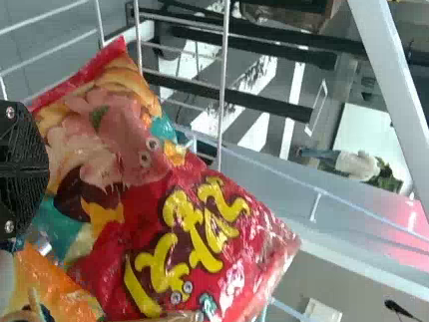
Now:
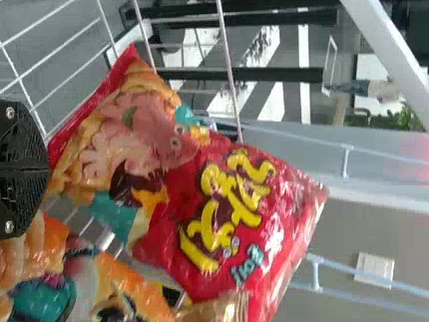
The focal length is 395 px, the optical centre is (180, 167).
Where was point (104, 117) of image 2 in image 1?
[68, 110]
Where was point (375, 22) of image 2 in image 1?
[395, 72]
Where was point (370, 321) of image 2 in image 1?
out of view
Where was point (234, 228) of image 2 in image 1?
[190, 271]
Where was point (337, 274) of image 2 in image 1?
[284, 316]
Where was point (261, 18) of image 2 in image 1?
[263, 46]
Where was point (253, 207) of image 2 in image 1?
[217, 250]
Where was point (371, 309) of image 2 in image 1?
out of view
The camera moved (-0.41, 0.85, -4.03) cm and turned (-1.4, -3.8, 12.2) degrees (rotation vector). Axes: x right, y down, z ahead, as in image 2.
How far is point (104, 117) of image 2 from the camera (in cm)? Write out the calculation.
Match in image 1: (68, 110)
Lens distortion: small
With the camera's turn undone = (68, 110) rotated by (1.4, 3.8, -12.2) degrees = (85, 123)
Shift in x = 85 − 104 = -19 px
Pixels from centre = 85 − 180 = -95 px
Depth = (focal length × move right − pixels from centre × move ahead) / shift = (395 × (-0.41) − (-95) × (-4.03)) / (-19) = (-161.95 − 382.85) / (-19) = -544.8 / (-19) = 28.7 cm
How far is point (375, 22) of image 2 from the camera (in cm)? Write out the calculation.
Match in image 1: (395, 72)
Lens distortion: small
With the camera's turn undone = (395, 72) rotated by (1.4, 3.8, -12.2) degrees = (404, 10)
Shift in x = 404 − 375 = 29 px
Pixels from centre = 404 − 180 = 224 px
Depth = (focal length × move right − pixels from centre × move ahead) / shift = (395 × (-0.41) − 224 × (-4.03)) / 29 = (-161.95 − (-902.72)) / 29 = 740.77 / 29 = 25.5 cm
